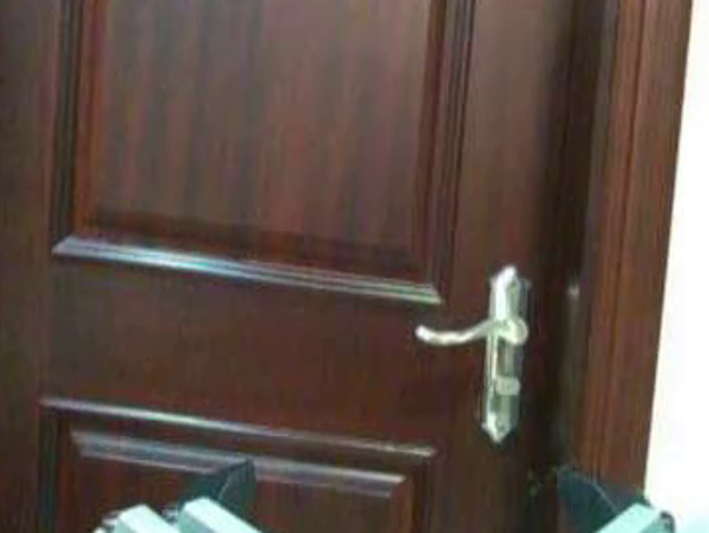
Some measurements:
- What's the z-distance of point (2,358) from the camera? Measure in meters. Round it. Just the number.
= 0.71
- What's the z-distance of point (386,265) from the camera? Measure in meters. Round it. Just the number.
= 0.70
- What's the z-distance of point (386,405) from the camera? Measure in meters. Round it. Just the number.
= 0.70
- What's the z-distance of point (265,318) from the camera? Measure in meters. Round it. Just the number.
= 0.70
- What's the z-distance of point (393,423) from the camera? Measure in meters. Round it. Just the number.
= 0.70
- What's the z-distance of point (143,482) from the camera? Measure in meters. Round it. Just the number.
= 0.71
